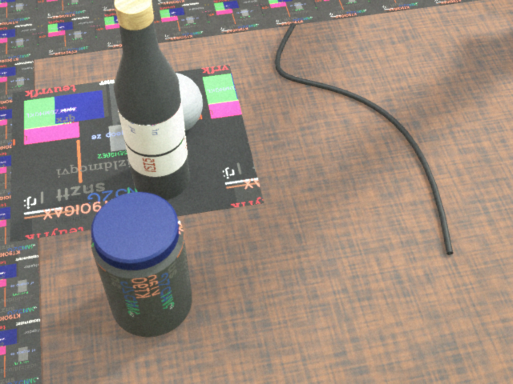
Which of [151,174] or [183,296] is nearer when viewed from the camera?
[183,296]

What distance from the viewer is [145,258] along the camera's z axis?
0.567 m

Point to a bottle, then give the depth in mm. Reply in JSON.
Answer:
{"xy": [149, 106], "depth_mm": 651}

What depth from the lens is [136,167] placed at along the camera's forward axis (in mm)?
728

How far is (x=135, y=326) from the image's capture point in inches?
25.39

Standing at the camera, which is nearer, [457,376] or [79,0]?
[457,376]

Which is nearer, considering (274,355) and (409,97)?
(274,355)

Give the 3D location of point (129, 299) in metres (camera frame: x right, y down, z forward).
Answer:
(-0.106, 0.090, 0.607)

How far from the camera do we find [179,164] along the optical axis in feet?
2.402

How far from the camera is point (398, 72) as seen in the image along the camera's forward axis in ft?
2.890

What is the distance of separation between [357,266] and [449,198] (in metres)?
0.132

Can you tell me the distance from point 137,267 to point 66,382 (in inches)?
5.79

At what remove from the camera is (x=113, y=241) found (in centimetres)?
57.6

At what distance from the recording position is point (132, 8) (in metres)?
0.591

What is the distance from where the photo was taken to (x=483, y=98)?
0.855 metres

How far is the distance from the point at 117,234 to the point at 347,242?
252mm

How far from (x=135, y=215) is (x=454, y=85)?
457 millimetres

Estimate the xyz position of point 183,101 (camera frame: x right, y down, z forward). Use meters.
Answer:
(-0.078, -0.096, 0.771)
